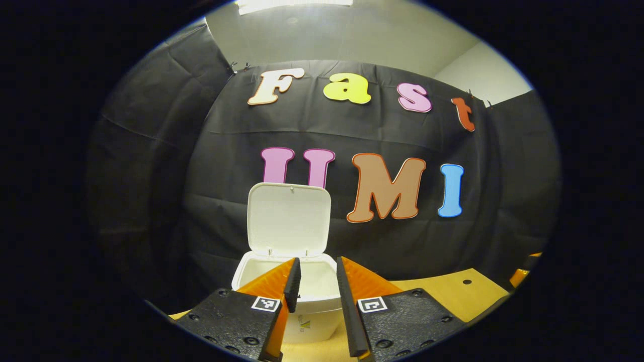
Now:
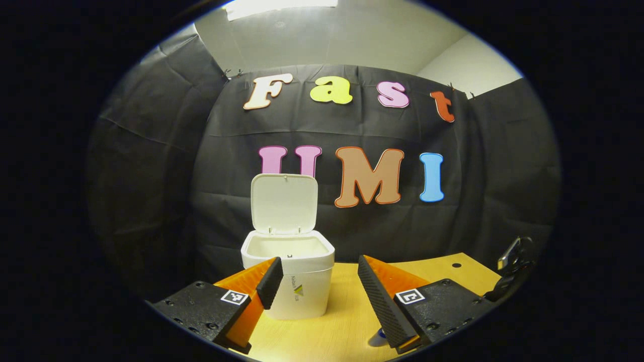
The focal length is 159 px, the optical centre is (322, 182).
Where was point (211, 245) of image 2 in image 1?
[204, 252]
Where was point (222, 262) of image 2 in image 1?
[217, 271]
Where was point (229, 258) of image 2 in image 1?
[224, 268]
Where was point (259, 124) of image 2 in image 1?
[264, 122]
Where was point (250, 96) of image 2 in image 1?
[256, 90]
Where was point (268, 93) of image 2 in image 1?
[276, 88]
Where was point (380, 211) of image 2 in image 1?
[395, 227]
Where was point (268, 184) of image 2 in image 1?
[270, 195]
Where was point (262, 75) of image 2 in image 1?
[271, 69]
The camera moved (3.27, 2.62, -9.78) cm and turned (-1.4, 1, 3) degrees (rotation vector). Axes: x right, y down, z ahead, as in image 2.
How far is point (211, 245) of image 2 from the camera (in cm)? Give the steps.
In image 1: (204, 252)
Lens distortion: too large to triangulate
Estimated depth ≈ 69.2 cm
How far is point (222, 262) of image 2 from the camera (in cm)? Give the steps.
In image 1: (217, 271)
Lens distortion: too large to triangulate
Estimated depth ≈ 69.2 cm
